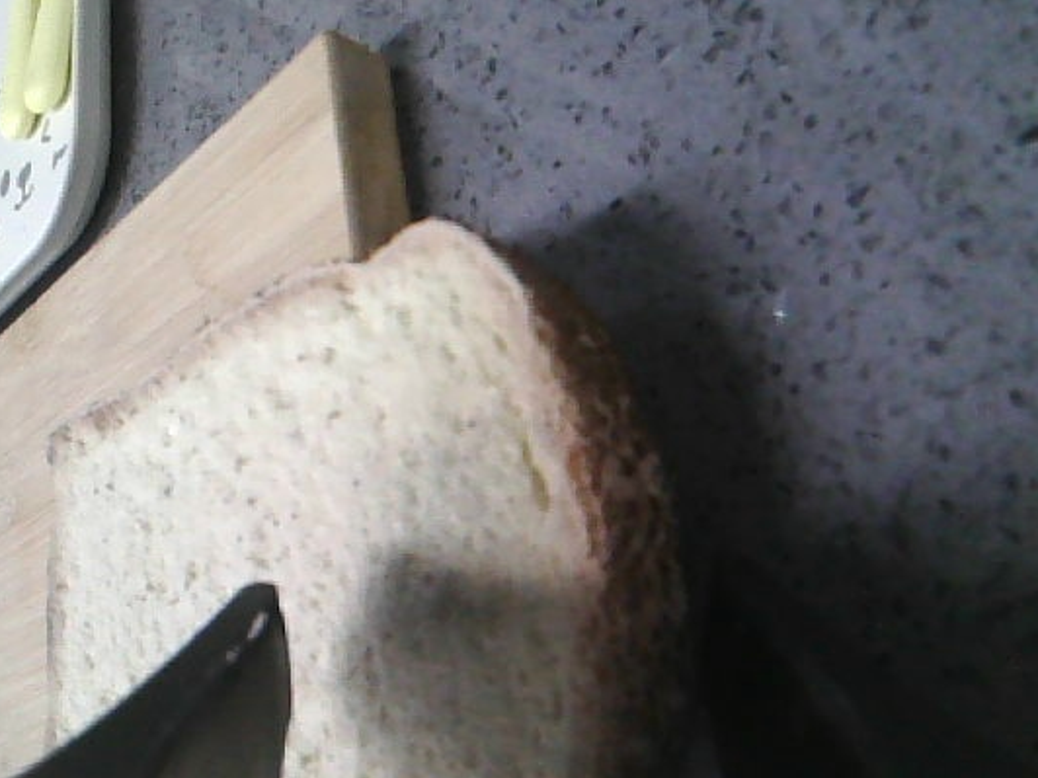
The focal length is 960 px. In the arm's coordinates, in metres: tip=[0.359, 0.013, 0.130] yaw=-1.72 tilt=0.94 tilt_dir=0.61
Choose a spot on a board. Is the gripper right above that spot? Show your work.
Board: at (293, 184)
Spot straight below the gripper: (510, 644)
Error right in the image ≈ -0.066 m
Error up in the image ≈ 0.089 m
Image right, in the arm's axes = (cos(yaw), sin(yaw)) = (cos(-1.72), sin(-1.72)) = (-0.149, -0.989)
Image up, in the arm's axes = (-sin(yaw), cos(yaw)) = (0.989, -0.149)
Move = error right × image right + error up × image up = -0.066 × (-0.149, -0.989) + 0.089 × (0.989, -0.149) = (0.098, 0.052) m
New position = tip + move = (0.359, 0.013) + (0.098, 0.052) = (0.457, 0.065) m
Length of the move = √(0.098² + 0.052²) = 0.111 m
Lined up (within 0.02 m)? 0.111 ≥ 0.02, so no
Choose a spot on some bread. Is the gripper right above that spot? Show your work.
Bread: at (402, 441)
Spot straight below the gripper: (510, 644)
Error right in the image ≈ -0.015 m
Error up in the image ≈ 0.026 m
Image right, in the arm's axes = (cos(yaw), sin(yaw)) = (cos(-1.72), sin(-1.72)) = (-0.149, -0.989)
Image up, in the arm's axes = (-sin(yaw), cos(yaw)) = (0.989, -0.149)
Move = error right × image right + error up × image up = -0.015 × (-0.149, -0.989) + 0.026 × (0.989, -0.149) = (0.028, 0.011) m
New position = tip + move = (0.359, 0.013) + (0.028, 0.011) = (0.387, 0.024) m
Length of the move = √(0.028² + 0.011²) = 0.030 m
Lined up (within 0.02 m)? 0.030 ≥ 0.02, so no
